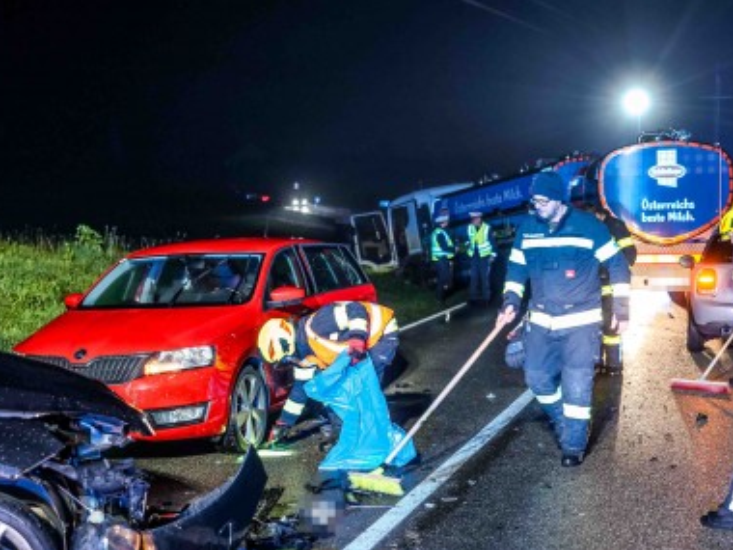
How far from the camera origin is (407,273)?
1010 inches

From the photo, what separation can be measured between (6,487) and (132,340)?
115 inches

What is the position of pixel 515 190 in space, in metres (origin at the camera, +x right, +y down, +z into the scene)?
(3.12, -1.77, 20.94)

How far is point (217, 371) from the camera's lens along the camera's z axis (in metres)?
6.95

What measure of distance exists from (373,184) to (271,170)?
21.6 feet

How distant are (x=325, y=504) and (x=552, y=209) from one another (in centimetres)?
273

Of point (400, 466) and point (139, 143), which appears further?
point (139, 143)

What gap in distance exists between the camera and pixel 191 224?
127ft

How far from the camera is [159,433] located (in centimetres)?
671

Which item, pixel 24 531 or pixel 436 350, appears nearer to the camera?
pixel 24 531

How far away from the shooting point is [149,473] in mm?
6415

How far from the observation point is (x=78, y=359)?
6768 millimetres

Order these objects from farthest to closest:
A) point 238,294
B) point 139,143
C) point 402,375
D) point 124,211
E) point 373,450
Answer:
point 139,143
point 124,211
point 402,375
point 238,294
point 373,450

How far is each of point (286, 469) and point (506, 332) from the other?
878 cm

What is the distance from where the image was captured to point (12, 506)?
3.81m

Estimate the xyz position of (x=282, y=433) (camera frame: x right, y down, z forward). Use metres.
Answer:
(-0.61, 1.15, 7.20)

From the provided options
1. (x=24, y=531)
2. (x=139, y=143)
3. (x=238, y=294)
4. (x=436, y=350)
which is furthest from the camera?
(x=139, y=143)

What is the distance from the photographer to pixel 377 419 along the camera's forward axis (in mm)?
6596

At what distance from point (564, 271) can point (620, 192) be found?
35.4 ft

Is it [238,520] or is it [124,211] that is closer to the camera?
[238,520]

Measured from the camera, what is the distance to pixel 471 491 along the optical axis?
6221 millimetres

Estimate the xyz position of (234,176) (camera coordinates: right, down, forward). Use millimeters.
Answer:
(-8138, -6042, 61499)

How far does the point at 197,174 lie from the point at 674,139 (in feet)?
159
